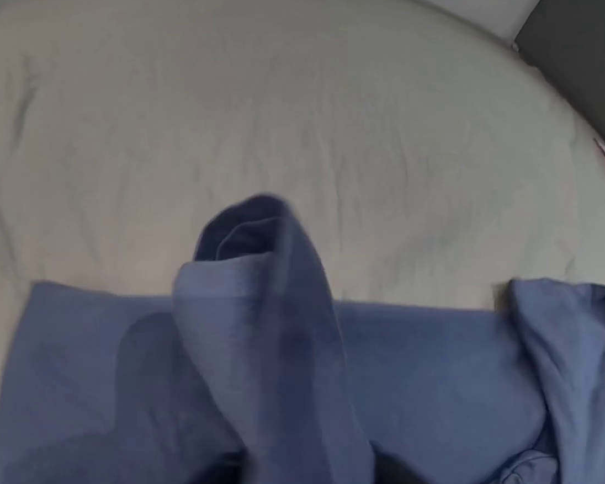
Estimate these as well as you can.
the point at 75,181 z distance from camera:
165mm
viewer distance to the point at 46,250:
136mm
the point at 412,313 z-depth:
161mm
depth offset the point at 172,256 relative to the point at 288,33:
-204mm
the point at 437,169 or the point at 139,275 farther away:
the point at 437,169
